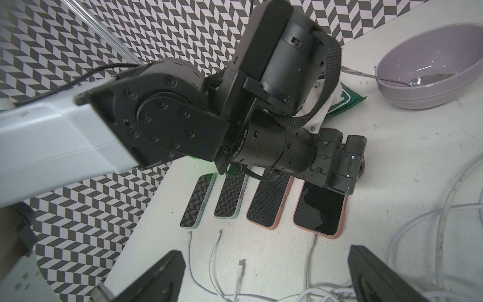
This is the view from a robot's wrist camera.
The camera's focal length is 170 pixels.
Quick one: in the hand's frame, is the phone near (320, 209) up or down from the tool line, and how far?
Go 8.7 cm down.
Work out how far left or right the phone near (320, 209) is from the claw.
Best guess: 10.2 cm right.
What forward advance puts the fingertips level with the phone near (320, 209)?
About 12.6 cm.
